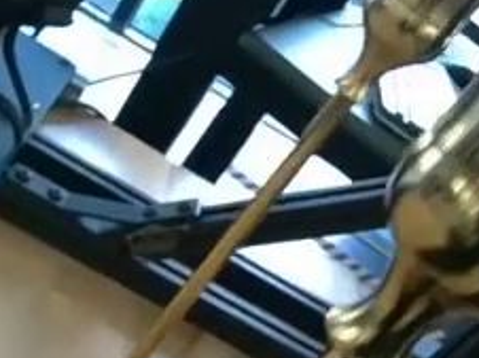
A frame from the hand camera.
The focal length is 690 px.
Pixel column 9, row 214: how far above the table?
0.0 centimetres

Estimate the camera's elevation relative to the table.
24.0 centimetres

